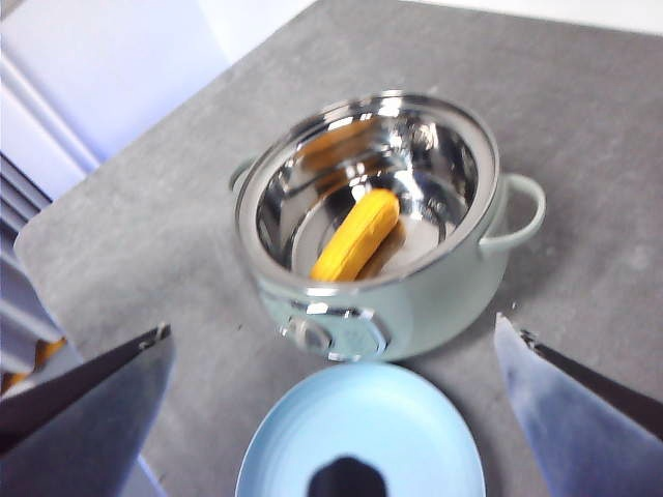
Prompt: left or right of the jaws: the steamer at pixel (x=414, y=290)
Response: right

Prompt: Is the gripper more to the left than the plate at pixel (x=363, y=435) is? Answer yes or no.
Response: yes

Prompt: sideways move needed to align with the corn (inches)?
Response: 0.7 inches to the right

Prompt: Up or down, in the image from the gripper's camera, to point the fingers at the plate?
Response: down

Prompt: What's the depth of the steamer in this frame (inches)?
Response: 13.7 inches

Prompt: Quick check: fingertips to the plate, along the approach axis, how far (inches)?
Response: 7.9 inches

